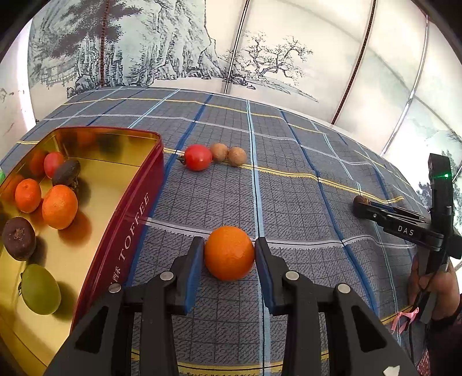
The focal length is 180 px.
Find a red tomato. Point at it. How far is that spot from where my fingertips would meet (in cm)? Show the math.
Where the fingertips would meet: at (229, 243), depth ~ 13.1 cm
Red tomato: at (198, 158), depth ~ 18.9 cm
Forward = object depth - fingertip depth = 18.9 - 13.1 = 5.8 cm
Right of the fingertips ~ -3.4 cm
Down from the fingertips ~ -7.7 cm
Total distance = sqrt(forward**2 + right**2 + down**2) = sqrt(5.8**2 + (-3.4)**2 + (-7.7)**2) = 10.2 cm
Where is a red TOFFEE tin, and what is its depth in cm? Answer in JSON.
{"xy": [127, 231], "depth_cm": 10.5}
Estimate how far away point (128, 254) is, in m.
0.110
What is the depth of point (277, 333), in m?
0.101
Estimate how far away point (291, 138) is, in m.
0.330
